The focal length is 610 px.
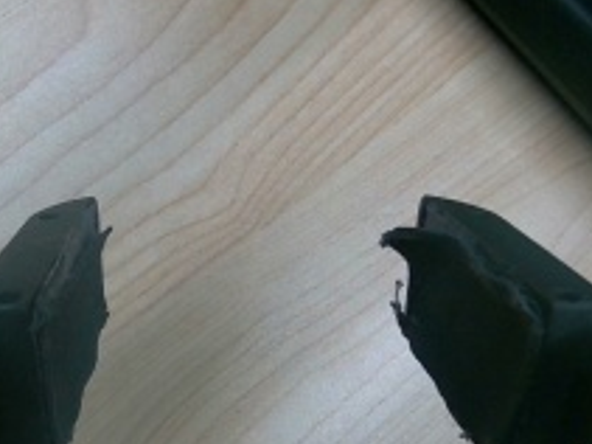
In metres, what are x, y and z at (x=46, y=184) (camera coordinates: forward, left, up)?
(0.154, 0.066, 0.010)

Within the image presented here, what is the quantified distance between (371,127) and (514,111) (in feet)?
0.15

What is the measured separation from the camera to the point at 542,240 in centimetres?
18.6

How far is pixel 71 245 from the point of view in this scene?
0.09m

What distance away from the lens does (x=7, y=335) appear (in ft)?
0.23

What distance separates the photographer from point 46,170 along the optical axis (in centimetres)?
15.4

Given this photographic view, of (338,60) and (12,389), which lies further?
(338,60)

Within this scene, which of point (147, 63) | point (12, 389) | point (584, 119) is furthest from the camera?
point (584, 119)

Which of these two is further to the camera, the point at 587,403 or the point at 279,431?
the point at 279,431

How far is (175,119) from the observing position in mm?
166

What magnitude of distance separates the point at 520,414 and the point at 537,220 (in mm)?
115

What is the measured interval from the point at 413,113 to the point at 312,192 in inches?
1.56

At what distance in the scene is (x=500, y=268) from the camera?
89mm

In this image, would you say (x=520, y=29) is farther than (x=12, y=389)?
Yes

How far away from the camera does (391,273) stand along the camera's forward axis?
0.565 ft

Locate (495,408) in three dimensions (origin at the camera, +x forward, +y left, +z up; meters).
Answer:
(0.086, -0.027, -0.026)

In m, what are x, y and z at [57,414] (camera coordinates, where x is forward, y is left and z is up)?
(0.077, 0.032, -0.026)

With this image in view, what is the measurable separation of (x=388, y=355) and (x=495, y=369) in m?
0.08

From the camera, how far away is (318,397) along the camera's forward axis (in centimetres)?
15.9

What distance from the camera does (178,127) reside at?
16.6 cm

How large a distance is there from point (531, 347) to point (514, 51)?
0.462 feet

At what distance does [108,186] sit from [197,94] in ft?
0.12

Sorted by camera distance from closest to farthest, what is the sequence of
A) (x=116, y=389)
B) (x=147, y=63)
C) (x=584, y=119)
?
(x=116, y=389)
(x=147, y=63)
(x=584, y=119)
